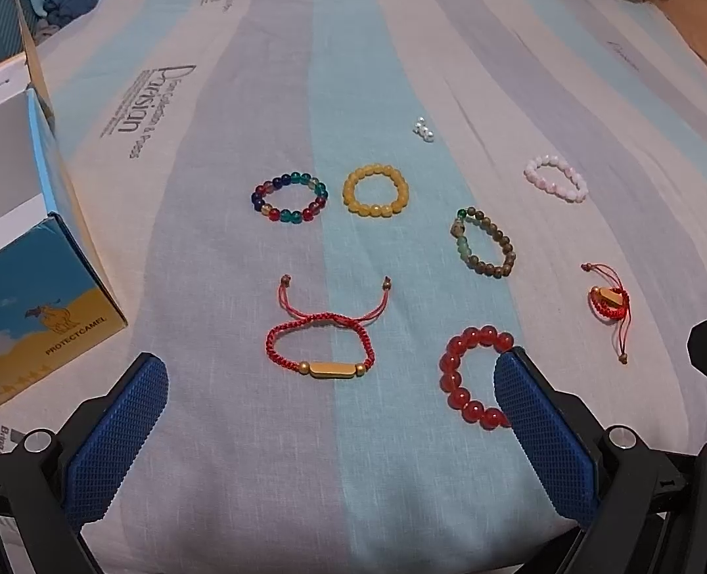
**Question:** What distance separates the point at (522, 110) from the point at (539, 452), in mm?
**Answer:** about 525 millimetres

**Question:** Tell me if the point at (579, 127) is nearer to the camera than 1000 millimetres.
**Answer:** yes

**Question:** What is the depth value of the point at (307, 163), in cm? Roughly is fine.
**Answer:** about 38 centimetres

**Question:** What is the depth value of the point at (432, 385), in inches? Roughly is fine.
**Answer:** about 10 inches

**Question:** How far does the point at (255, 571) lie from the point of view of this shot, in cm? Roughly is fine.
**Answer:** about 20 centimetres

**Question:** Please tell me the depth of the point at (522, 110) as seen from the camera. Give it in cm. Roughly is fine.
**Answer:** about 49 centimetres

